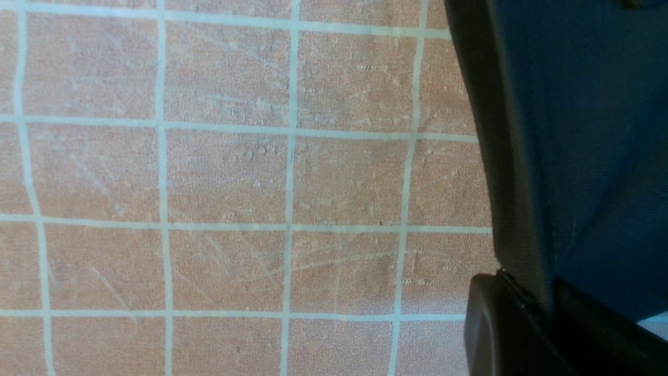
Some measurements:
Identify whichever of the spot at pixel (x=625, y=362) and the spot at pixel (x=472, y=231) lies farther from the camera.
spot at pixel (x=472, y=231)
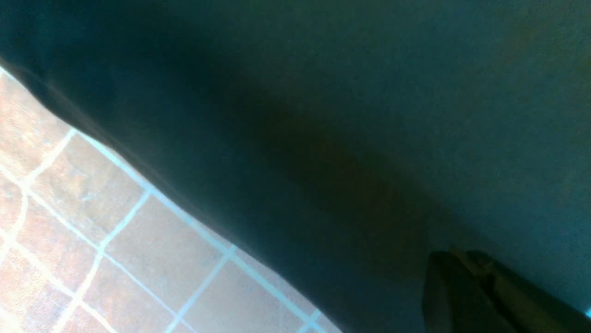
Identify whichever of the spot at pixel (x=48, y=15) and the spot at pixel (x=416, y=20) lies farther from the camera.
spot at pixel (x=48, y=15)
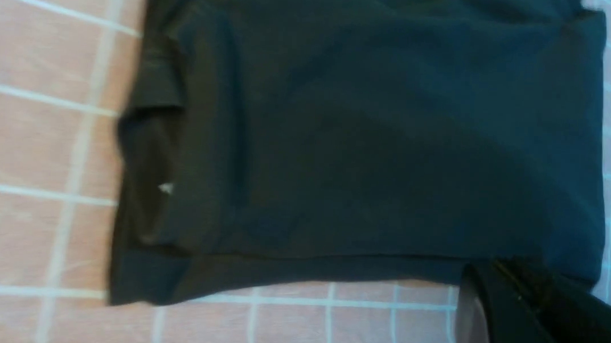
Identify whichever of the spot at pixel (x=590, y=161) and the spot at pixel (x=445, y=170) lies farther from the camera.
spot at pixel (x=590, y=161)
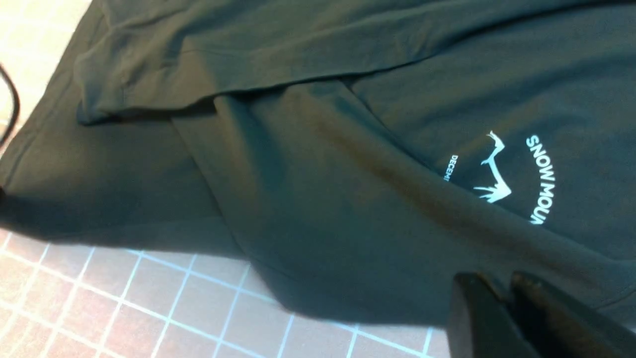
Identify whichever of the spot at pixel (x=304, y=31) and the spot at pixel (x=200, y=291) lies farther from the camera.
spot at pixel (x=304, y=31)
